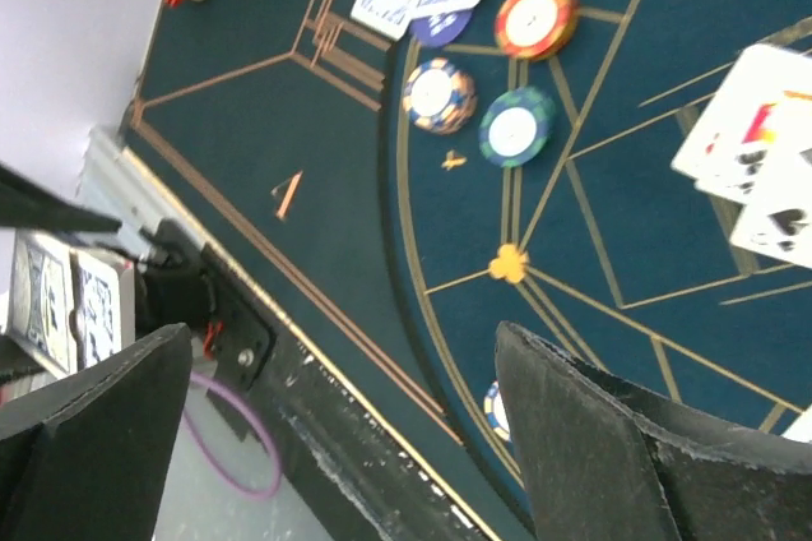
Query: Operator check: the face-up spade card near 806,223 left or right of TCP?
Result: Right
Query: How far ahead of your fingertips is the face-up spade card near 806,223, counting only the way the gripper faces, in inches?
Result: 3.9 in
